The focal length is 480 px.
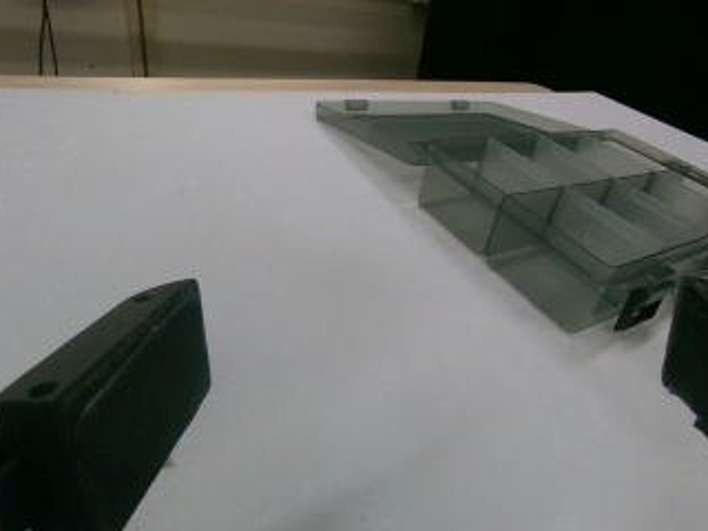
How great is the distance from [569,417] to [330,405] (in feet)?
0.300

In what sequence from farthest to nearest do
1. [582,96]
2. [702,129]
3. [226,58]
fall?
1. [226,58]
2. [702,129]
3. [582,96]

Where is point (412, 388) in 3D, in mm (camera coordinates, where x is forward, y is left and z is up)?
(179, -22, -46)

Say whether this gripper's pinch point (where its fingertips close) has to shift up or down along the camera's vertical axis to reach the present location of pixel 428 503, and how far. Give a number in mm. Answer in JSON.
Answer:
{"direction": "down", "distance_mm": 65}

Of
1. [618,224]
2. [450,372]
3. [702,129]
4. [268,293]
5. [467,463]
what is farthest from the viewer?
[702,129]

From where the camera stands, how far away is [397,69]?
1.848 m

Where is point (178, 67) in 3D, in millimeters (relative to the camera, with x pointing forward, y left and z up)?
(1433, 510, 577)

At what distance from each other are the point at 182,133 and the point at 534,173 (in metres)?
0.224

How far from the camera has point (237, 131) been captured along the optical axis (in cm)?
34.0

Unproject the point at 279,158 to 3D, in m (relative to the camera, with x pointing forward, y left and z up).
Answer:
(0.317, 0.048, 0.070)

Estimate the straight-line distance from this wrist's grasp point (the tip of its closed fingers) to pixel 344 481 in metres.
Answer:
0.070

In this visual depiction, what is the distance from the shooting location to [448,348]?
0.199 meters

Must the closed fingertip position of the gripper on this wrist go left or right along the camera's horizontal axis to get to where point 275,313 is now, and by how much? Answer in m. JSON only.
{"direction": "left", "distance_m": 0.050}

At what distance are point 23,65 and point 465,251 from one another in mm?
1371

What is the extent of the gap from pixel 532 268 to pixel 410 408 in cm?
10.2

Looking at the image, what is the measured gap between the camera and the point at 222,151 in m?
0.312

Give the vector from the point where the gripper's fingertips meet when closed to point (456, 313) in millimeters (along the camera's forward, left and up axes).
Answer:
(106, -30, -14)

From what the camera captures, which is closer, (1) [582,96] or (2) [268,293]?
(2) [268,293]

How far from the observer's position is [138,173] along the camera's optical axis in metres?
0.274

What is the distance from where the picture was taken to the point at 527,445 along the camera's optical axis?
16.5 centimetres

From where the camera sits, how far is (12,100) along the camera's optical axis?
32.3 centimetres

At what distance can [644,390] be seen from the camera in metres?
0.195

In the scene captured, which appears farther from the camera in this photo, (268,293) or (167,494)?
(268,293)

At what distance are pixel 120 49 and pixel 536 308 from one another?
1.438 meters

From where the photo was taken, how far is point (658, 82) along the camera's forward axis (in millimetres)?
1018

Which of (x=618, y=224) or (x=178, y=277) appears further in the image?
(x=618, y=224)

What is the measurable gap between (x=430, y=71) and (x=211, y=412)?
5.058ft
